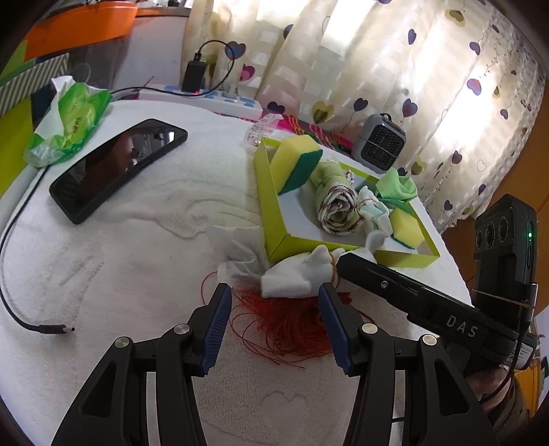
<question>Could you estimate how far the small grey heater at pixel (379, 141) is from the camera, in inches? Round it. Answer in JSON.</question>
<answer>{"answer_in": 16}</answer>
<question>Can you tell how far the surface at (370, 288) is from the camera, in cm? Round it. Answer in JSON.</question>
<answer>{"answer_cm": 12}</answer>
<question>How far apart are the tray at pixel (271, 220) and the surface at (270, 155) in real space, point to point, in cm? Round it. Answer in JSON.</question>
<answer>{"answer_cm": 11}</answer>
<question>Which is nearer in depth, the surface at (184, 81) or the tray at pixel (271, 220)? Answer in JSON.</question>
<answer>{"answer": "tray at pixel (271, 220)"}</answer>
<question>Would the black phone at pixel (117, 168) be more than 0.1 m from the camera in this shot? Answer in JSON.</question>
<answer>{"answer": true}</answer>
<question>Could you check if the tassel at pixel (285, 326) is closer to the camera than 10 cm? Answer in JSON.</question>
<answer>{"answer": false}</answer>
